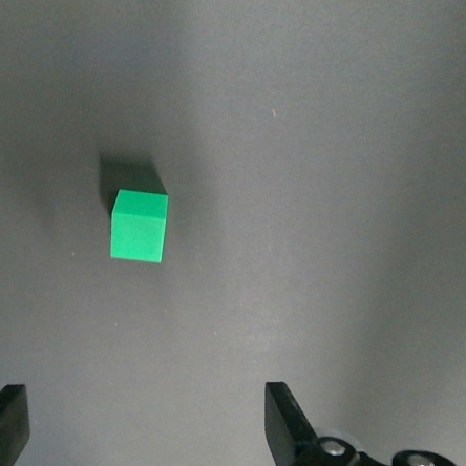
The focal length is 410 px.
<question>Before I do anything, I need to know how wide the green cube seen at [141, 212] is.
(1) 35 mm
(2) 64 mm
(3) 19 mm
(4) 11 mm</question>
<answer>1</answer>
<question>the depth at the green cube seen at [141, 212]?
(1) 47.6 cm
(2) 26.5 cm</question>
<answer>2</answer>
